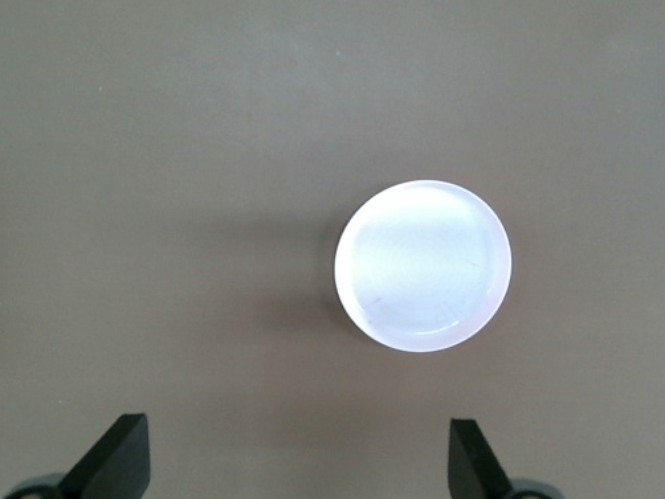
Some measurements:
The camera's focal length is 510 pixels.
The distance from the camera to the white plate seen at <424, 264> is 550 millimeters.
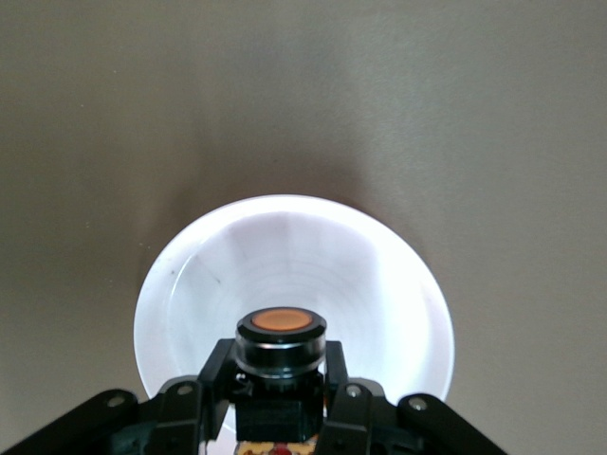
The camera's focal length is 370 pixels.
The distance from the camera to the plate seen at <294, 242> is 211 millimeters.
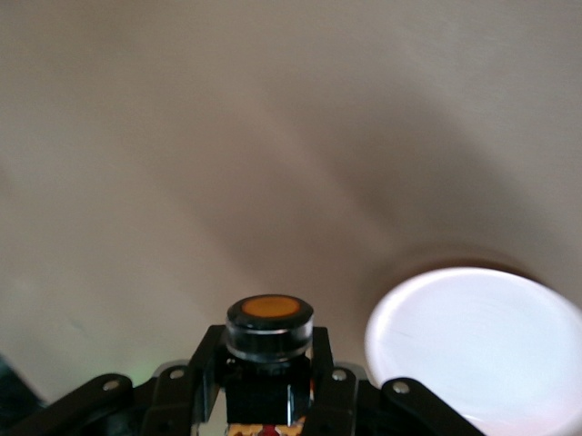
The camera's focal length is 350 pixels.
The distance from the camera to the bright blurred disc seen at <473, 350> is 325 millimeters.
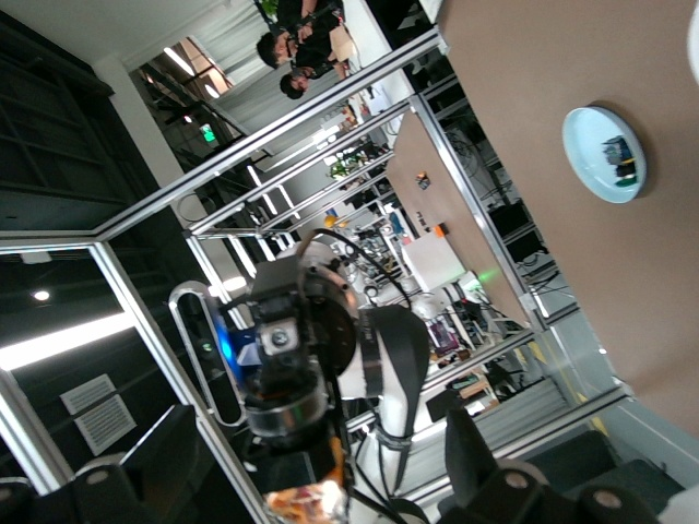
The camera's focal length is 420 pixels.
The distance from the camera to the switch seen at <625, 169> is 678 millimeters.
